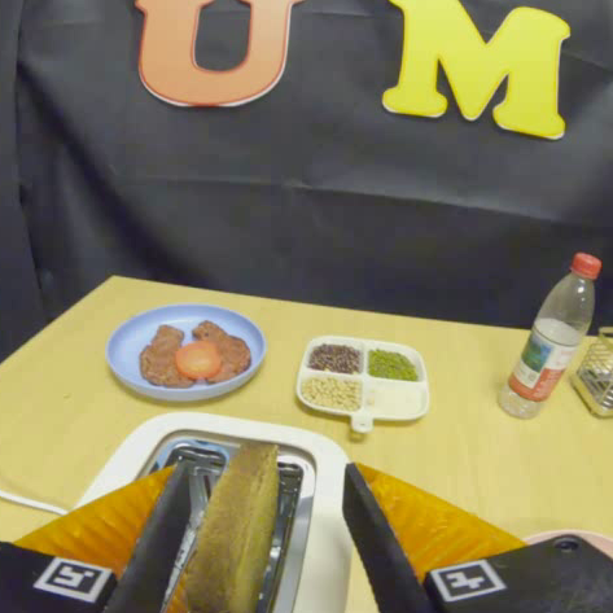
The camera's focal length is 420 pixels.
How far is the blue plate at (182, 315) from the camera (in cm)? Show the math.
Physical size ≈ 20.7 cm
Edge pixels: (106, 353), (265, 353)
Apparent size = 265 - 106 = 159 px
Depth = focal length × physical size / apparent size = 420 × 20.7 / 159 = 54.7 cm
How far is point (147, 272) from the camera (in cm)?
81.2
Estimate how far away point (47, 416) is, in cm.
38.9
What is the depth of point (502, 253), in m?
0.724
